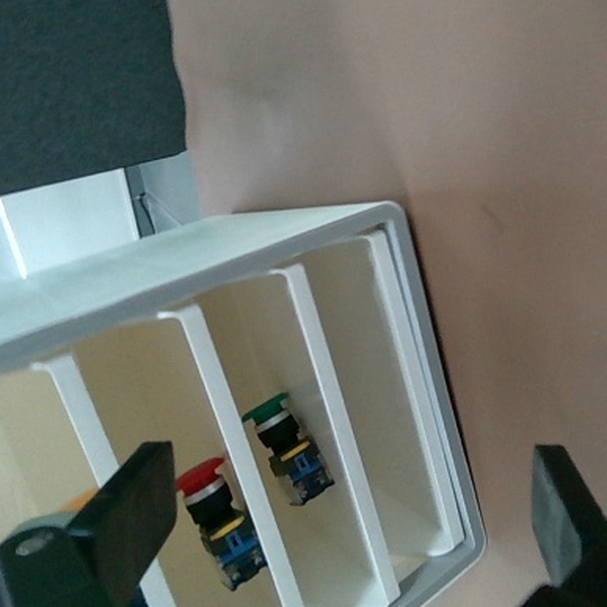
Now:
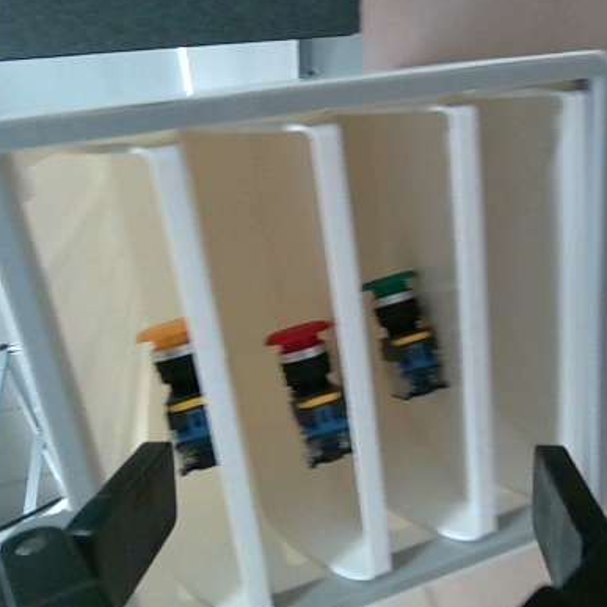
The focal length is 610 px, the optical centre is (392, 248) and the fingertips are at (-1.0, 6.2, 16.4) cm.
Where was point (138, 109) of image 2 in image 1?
[32, 334]
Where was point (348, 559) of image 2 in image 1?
out of view
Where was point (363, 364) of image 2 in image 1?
[258, 485]
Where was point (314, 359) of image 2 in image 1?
[216, 493]
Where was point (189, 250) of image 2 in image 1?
[93, 434]
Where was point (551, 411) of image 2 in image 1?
[422, 478]
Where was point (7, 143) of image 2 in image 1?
out of view
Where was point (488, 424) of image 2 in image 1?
[373, 505]
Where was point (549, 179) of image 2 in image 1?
[374, 298]
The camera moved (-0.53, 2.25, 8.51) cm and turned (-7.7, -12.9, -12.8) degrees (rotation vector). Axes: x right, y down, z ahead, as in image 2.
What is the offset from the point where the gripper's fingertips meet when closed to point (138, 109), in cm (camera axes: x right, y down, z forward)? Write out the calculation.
Same point in image 1: (32, 334)
Lens distortion: small
With the camera's turn undone = (32, 334) rotated by (7.7, 12.9, 12.8) degrees = (197, 188)
Parallax in y = 188 − 109 = 79 px
Pixels from centre = 188 − 248 = -60 px
Depth = (focal length × move down − pixels from centre × move ahead) / parallax = (610 × 2.25 − (-60) × 8.51) / 79 = (1372.5 − (-510.6)) / 79 = 1883.1 / 79 = 23.8 cm
Right of the camera = (x − centre x) × depth / focal length = (138 − 392) × 23.8 / 610 = -9.9 cm
Down from the camera = (y − centre y) × depth / focal length = (109 − 248) × 23.8 / 610 = -5.4 cm
Offset = (right, down, depth) − fingertips = (-9.9, -5.4, 23.8) − (-1.0, 6.2, 16.4) = (-8.9, -11.6, 7.4) cm
Would closing now pinch that exact spot? no
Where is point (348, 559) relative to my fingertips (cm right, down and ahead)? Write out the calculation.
Same point in image 1: out of view, so can't triangulate
Estimated depth ≈ 34.6 cm
Right of the camera ≈ -2.5 cm
Down from the camera ≈ 17.8 cm
Offset = (right, down, depth) − fingertips = (-2.5, 17.8, 34.6) − (-1.0, 6.2, 16.4) = (-1.5, 11.6, 18.2) cm
Would closing now pinch that exact spot? no
